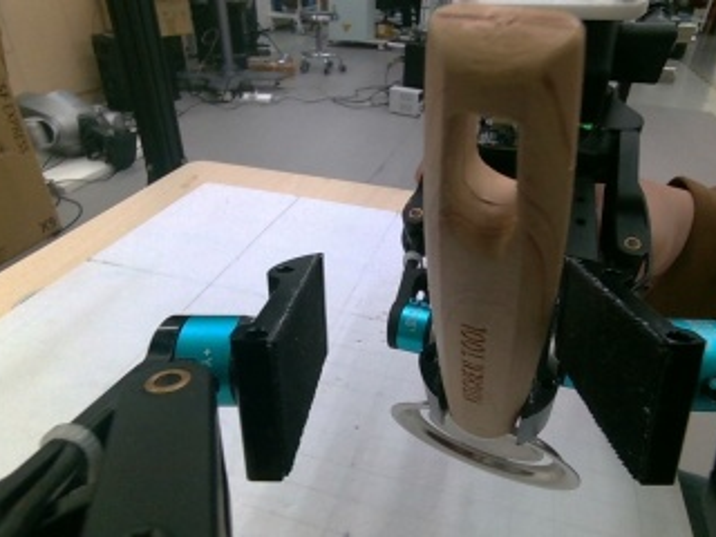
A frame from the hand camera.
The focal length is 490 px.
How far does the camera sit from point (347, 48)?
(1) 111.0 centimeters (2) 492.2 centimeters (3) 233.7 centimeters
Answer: (2)
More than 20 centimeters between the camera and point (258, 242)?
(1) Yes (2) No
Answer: (1)
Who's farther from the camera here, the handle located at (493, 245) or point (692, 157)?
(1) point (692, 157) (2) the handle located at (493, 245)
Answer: (1)
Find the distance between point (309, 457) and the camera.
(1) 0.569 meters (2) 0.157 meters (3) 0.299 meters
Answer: (3)
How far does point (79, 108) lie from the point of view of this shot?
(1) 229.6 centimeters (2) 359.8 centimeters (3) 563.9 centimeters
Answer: (1)
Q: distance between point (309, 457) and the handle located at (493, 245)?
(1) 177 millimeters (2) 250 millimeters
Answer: (2)
